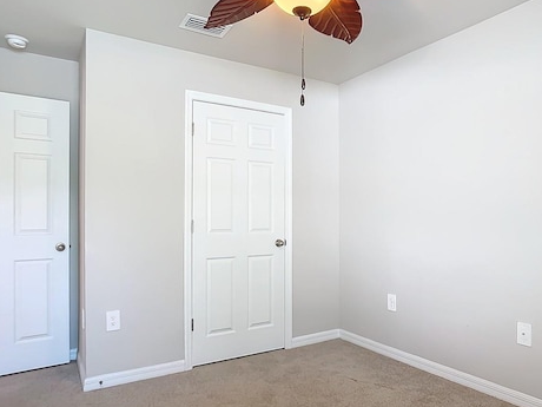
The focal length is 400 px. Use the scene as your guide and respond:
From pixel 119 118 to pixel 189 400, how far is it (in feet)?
6.29

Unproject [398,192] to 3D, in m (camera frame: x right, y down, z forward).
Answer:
(1.02, -0.08, 3.10)

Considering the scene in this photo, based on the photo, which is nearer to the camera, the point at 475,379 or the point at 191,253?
the point at 475,379

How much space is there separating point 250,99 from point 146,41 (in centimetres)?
86

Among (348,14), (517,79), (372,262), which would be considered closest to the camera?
(348,14)

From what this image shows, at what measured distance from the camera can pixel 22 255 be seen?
3.11 m

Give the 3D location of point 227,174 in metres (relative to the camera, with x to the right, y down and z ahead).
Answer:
(-0.34, -0.24, 3.28)

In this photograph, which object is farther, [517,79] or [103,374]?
[103,374]

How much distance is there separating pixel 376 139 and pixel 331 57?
0.76 meters

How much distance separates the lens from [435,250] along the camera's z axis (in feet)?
9.11

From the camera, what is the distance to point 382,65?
326cm

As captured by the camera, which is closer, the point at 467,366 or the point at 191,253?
the point at 467,366

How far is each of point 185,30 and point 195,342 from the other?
223 cm

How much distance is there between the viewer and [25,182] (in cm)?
315

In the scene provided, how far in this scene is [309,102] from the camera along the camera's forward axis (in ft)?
12.0

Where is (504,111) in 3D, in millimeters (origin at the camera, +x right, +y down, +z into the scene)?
(1445, -568, 2361)

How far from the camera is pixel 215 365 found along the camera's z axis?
3085mm

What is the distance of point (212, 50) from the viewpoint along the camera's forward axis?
121 inches

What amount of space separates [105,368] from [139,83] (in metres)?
1.97

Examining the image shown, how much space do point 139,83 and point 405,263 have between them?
2.37 m

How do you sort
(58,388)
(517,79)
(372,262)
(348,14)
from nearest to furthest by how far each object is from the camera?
(348,14)
(517,79)
(58,388)
(372,262)

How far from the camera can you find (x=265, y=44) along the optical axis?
2.92 metres

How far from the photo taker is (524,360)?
220 centimetres
